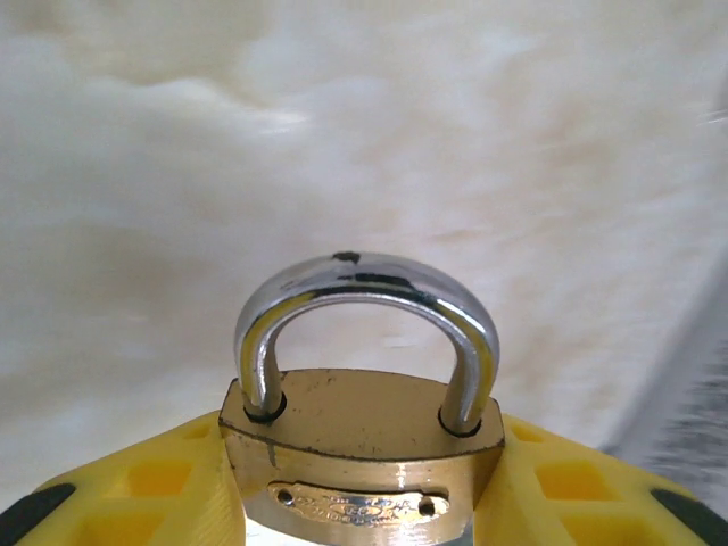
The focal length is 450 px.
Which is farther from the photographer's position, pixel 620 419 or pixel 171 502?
pixel 620 419

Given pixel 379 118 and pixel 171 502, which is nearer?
pixel 171 502

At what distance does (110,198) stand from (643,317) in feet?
1.413

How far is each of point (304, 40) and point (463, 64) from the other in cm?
5.6

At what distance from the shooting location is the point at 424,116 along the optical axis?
0.443ft

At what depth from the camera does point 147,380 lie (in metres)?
0.118

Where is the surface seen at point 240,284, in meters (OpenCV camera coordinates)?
(-0.032, 0.002, 0.123)

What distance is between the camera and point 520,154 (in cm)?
17.3

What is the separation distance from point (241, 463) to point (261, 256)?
0.195 ft

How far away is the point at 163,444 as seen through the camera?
77mm

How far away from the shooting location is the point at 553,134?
180 mm

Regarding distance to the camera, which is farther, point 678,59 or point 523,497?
point 678,59

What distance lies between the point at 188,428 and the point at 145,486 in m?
0.013

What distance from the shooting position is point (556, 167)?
7.61 inches

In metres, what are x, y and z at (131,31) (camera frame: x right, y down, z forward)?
(-0.042, -0.046, 0.082)

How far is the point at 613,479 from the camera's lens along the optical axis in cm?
6.7

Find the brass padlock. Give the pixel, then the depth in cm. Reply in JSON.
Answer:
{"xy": [362, 455], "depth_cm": 7.0}

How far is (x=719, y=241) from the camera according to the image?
1.435 ft
